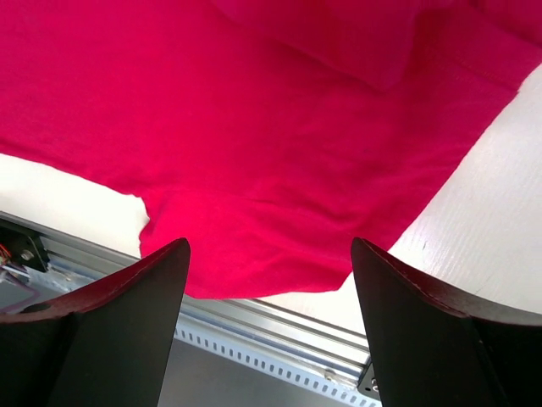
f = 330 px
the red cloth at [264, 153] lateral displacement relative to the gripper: 0.004 meters left.
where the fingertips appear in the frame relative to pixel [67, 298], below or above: Above.
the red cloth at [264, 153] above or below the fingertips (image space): Above.
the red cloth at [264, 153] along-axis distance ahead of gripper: 0.100 meters.
